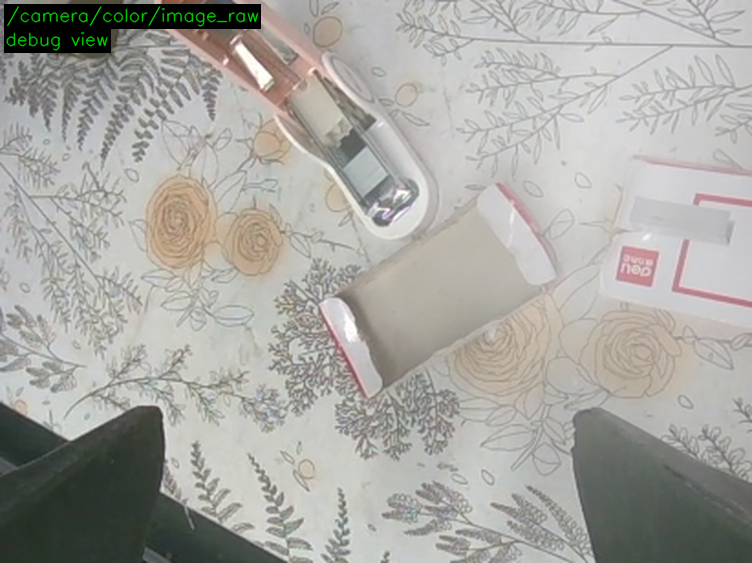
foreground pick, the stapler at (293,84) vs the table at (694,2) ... The table.
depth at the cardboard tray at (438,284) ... 239 mm.
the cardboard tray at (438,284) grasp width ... 36 mm.
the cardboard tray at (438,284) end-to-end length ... 78 mm.
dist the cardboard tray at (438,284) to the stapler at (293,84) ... 83 mm.
